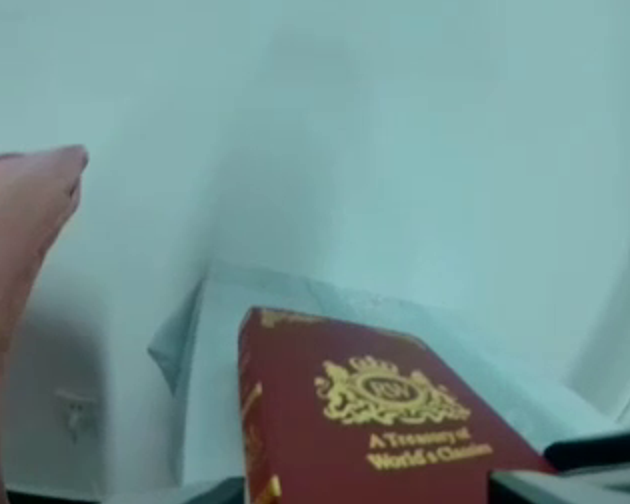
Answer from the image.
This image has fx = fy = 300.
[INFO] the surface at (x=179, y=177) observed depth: 462mm
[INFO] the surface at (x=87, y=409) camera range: 465mm
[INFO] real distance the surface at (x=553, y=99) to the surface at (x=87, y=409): 1265mm
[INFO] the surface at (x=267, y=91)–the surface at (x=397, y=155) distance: 250mm
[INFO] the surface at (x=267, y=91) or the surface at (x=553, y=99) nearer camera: the surface at (x=267, y=91)
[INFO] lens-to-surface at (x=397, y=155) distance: 557mm
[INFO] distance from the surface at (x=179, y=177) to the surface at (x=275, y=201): 154mm
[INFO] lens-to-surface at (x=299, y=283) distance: 525mm
